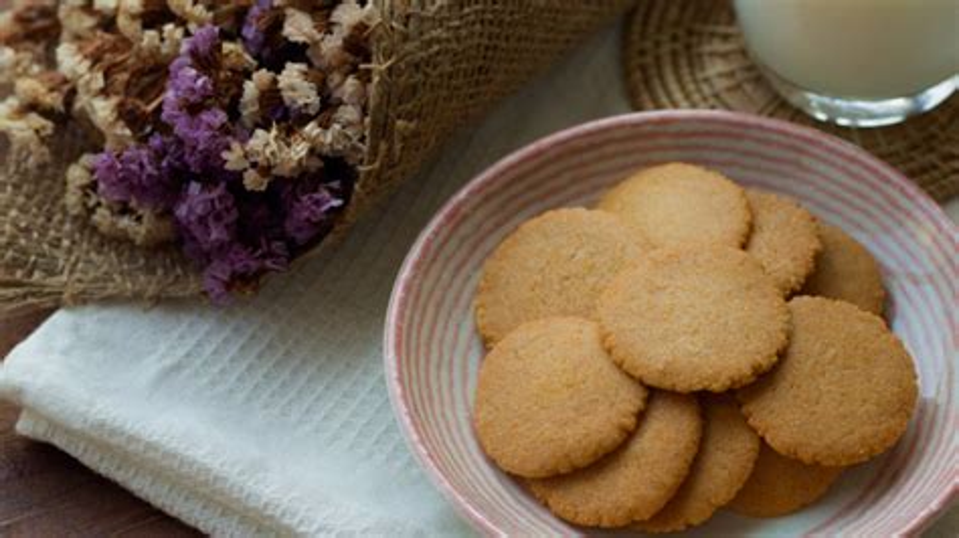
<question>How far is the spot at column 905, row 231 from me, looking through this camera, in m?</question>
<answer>0.736 meters</answer>
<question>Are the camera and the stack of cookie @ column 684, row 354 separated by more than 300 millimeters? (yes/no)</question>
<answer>Yes</answer>
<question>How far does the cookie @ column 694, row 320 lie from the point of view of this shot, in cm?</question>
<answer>68.4 centimeters</answer>
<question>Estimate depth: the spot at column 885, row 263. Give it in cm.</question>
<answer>74.0 centimeters</answer>
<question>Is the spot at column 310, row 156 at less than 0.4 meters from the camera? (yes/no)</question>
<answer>No</answer>
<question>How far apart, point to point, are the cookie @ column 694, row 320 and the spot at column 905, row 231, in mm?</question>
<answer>98 millimeters</answer>
